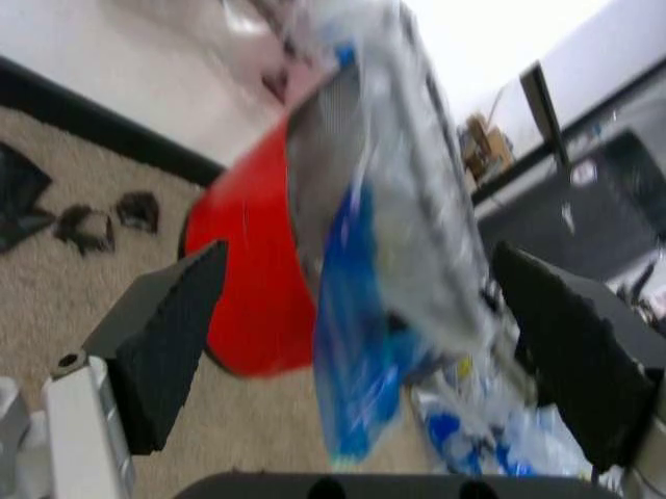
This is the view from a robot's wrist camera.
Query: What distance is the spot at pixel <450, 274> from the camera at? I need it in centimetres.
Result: 20.4 centimetres
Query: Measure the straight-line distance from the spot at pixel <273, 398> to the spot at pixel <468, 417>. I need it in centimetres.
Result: 55.9 centimetres
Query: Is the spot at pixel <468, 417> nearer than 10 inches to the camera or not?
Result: no
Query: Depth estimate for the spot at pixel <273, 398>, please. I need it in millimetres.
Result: 552 millimetres
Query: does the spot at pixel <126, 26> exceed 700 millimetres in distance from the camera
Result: no
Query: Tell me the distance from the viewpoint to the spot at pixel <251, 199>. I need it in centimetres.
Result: 28.1 centimetres
